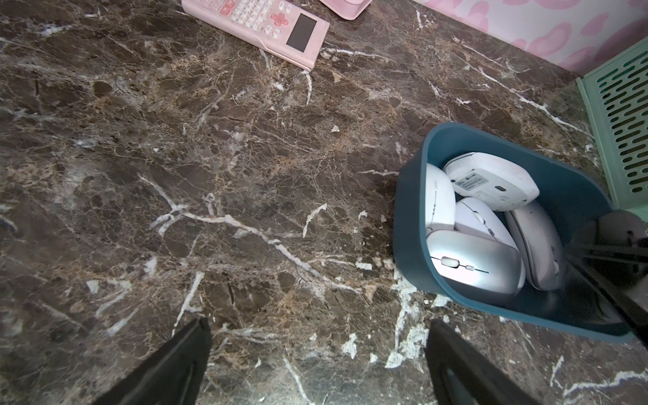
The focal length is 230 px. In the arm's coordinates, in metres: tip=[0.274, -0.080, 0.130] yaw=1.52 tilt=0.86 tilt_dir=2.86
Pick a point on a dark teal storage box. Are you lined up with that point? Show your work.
Dark teal storage box: pixel (574, 201)
Spot straight below the gripper: (283, 311)
Error right in the picture ≈ 0.331 m
Error up in the picture ≈ 0.106 m
Picture right, in the arm's axes = (cos(yaw), sin(yaw)) = (cos(1.52), sin(1.52)) = (0.051, 0.999)
Picture up, in the arm's axes = (-sin(yaw), cos(yaw)) = (-0.999, 0.051)
Move = error right × picture right + error up × picture up = 0.331 × (0.051, 0.999) + 0.106 × (-0.999, 0.051) = (-0.089, 0.336) m
Target = tip + move = (0.274, -0.080) + (-0.089, 0.336) = (0.185, 0.256) m
Distance to move = √((-0.089)² + 0.336²) = 0.348 m
Lined up (within 0.02 m)? 0.348 ≥ 0.02, so no
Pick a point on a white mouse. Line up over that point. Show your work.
White mouse: pixel (439, 191)
Spot straight below the gripper: (283, 311)
Error right in the picture ≈ 0.155 m
Error up in the picture ≈ 0.106 m
Picture right, in the arm's axes = (cos(yaw), sin(yaw)) = (cos(1.52), sin(1.52)) = (0.051, 0.999)
Picture up, in the arm's axes = (-sin(yaw), cos(yaw)) = (-0.999, 0.051)
Move = error right × picture right + error up × picture up = 0.155 × (0.051, 0.999) + 0.106 × (-0.999, 0.051) = (-0.098, 0.160) m
Target = tip + move = (0.274, -0.080) + (-0.098, 0.160) = (0.176, 0.080) m
Distance to move = √((-0.098)² + 0.160²) = 0.188 m
Lined up to begin with (within 0.02 m)? 0.188 ≥ 0.02, so no
